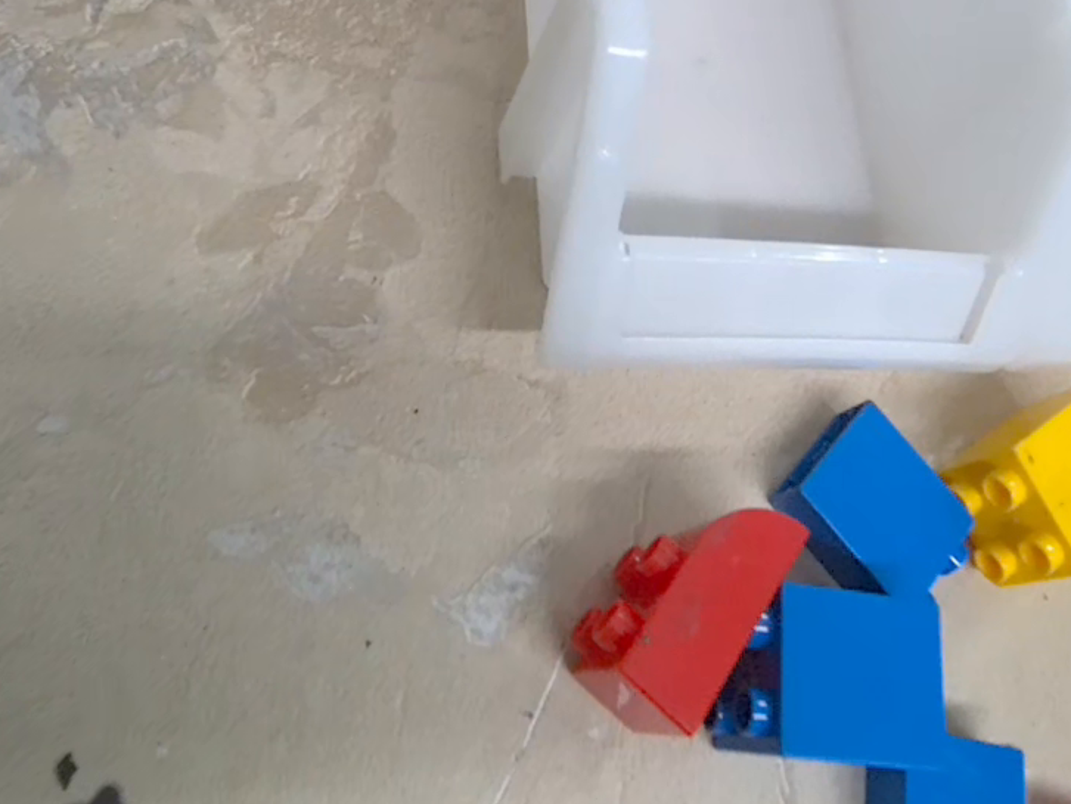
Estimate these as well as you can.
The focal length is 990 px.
At a 1.7cm opening, is the blue brick @ <865, 491> too wide for the gripper fingers? Write 1 for yes and 0 for no.
1

Does the blue brick @ <865, 491> need moving right or left to be centred horizontally in the frame?
left

